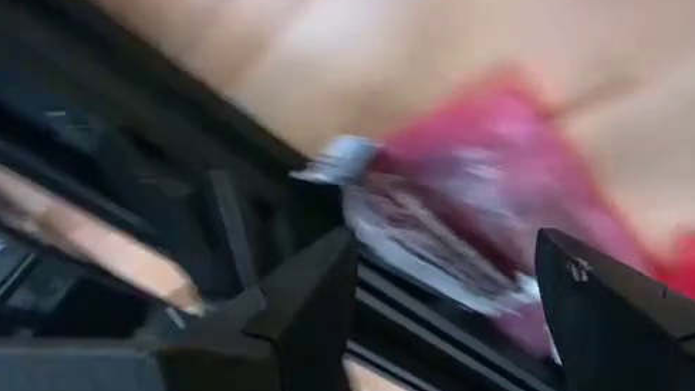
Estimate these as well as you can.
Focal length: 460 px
Prompt: Which way, left or right, should the view swing so the shot moves off the pink-red packet located at [520, 182] and onto the brown-and-silver bar located at [380, 198]?
Response: left

Prompt: If the pink-red packet located at [520, 182] were pushed a little toward the left edge of the frame, would it get farther from the centre?
Response: no

